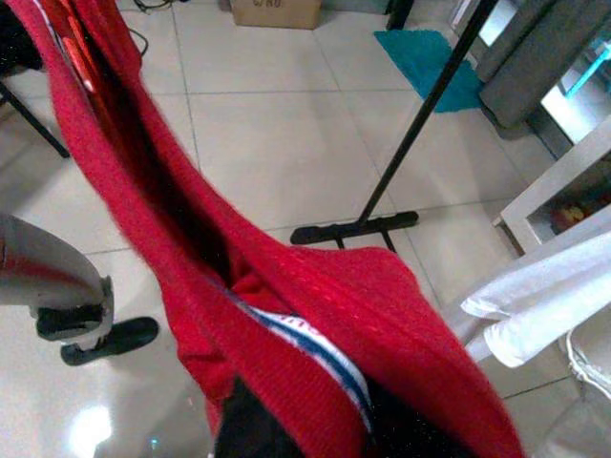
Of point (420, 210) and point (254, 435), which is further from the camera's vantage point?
point (420, 210)

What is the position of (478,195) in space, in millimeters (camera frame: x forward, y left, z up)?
(1232, -562, 101)

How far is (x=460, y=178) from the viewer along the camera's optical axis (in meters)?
1.26

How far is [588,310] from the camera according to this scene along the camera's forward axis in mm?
319

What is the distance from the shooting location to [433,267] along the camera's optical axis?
105.0 cm

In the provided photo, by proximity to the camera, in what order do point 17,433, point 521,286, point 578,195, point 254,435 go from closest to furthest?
point 254,435, point 521,286, point 17,433, point 578,195

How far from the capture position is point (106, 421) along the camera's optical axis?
2.454 ft

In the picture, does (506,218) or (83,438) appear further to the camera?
(506,218)

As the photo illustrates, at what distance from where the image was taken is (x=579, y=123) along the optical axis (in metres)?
1.35

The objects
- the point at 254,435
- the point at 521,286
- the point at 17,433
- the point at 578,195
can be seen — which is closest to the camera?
the point at 254,435

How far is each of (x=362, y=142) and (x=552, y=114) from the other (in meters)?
0.77

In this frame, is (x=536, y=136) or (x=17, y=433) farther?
(x=536, y=136)

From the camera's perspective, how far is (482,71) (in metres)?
1.40

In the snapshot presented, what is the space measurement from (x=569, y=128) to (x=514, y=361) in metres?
1.35

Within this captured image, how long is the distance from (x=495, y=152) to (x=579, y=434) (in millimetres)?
1075

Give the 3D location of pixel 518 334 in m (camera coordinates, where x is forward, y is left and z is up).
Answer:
(0.363, -0.204, -0.102)

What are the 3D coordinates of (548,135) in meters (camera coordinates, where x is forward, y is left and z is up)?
(1.436, -0.920, 0.342)

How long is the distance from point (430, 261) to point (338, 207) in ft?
0.97

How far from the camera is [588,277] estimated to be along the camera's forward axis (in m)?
0.32

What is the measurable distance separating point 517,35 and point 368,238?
0.88 m

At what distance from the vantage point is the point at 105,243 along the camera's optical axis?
957 millimetres

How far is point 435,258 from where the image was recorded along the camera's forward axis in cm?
106.6

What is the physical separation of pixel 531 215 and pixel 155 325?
101.6 cm
